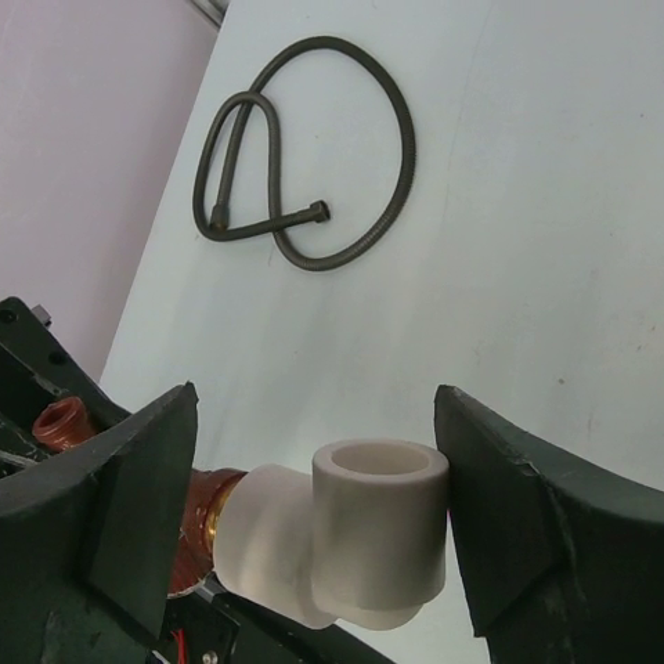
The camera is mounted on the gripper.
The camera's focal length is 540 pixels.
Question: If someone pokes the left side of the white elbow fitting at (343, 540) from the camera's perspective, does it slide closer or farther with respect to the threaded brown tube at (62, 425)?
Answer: farther

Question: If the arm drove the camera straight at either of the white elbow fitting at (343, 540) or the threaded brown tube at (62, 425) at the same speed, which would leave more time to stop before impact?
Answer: the threaded brown tube

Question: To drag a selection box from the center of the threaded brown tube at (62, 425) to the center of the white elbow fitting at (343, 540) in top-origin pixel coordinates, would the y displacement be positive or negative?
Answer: positive

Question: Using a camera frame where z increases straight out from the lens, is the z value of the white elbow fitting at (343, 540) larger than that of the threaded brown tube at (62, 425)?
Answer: no

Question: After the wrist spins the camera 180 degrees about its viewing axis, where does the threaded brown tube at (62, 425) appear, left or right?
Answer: right

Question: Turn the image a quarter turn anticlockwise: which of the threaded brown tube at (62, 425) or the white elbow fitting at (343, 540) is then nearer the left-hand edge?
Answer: the threaded brown tube

